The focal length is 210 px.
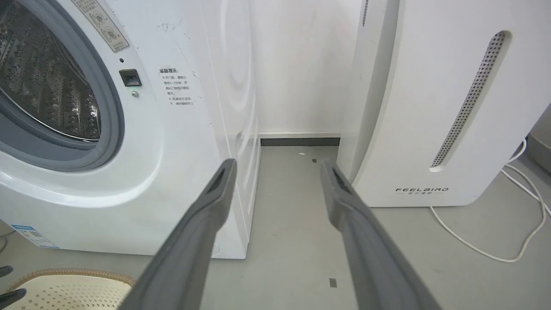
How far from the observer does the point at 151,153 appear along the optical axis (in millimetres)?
353

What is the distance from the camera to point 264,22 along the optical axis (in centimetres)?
66.9

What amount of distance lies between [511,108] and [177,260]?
0.633m

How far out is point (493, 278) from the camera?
19.07 inches

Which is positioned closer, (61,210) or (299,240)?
(61,210)

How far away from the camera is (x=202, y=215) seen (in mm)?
76

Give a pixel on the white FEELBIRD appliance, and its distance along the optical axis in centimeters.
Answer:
(430, 128), 45.2 centimeters

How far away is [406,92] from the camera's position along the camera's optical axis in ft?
1.332

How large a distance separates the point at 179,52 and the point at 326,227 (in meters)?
0.572

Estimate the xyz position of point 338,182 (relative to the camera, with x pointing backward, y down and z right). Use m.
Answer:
(-0.097, 0.013, 0.029)

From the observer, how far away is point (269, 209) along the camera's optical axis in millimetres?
687

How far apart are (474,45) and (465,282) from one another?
52.9 centimetres

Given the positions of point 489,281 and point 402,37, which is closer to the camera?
point 402,37

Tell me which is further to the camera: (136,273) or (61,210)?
(136,273)

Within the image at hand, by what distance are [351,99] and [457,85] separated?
239mm

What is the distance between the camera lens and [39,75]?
496 millimetres

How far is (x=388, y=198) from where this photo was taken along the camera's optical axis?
0.623 metres

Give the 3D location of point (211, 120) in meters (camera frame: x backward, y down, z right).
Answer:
(-0.291, -0.045, -0.087)
